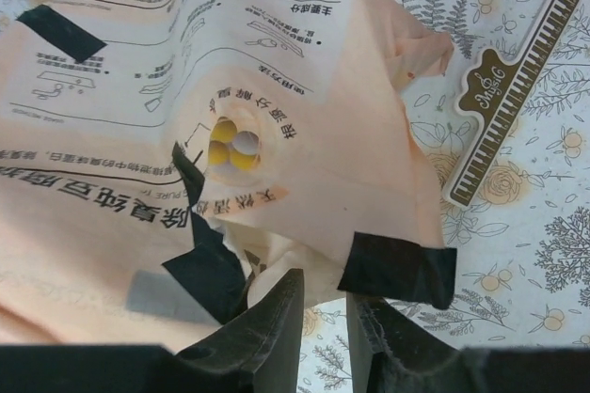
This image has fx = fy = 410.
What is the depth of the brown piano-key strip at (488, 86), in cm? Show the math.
True size ≈ 4.2 cm
Edges: (466, 74), (522, 105)
Size in the image = √((522 − 466)² + (105 − 74)²) = 64 px
Depth = focal length × true size / size in the image = 410 × 4.2 / 64 = 26.9 cm
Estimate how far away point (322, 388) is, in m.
0.307
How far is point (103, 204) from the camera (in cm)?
15.8
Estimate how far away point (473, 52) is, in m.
0.271
